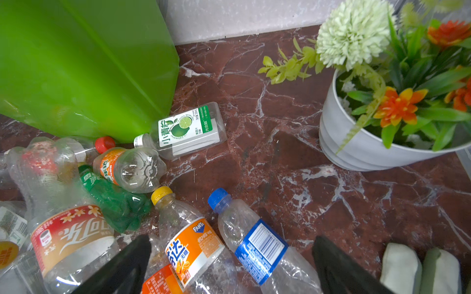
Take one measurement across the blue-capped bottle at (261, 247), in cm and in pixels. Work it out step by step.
True size ≈ 5.0 cm
Opposite edges: (243, 265), (276, 233)
Apparent size = √((276 - 243)² + (265 - 233)²) = 46 px
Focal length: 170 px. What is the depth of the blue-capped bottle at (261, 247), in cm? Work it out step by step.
Depth = focal length × true size / apparent size = 170 × 5.0 / 46 = 18.5 cm
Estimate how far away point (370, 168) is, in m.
0.201
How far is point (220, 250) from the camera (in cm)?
20.1
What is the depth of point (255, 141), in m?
0.295
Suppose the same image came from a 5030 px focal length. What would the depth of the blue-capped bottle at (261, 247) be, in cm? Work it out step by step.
Depth = focal length × true size / apparent size = 5030 × 5.0 / 46 = 546.7 cm
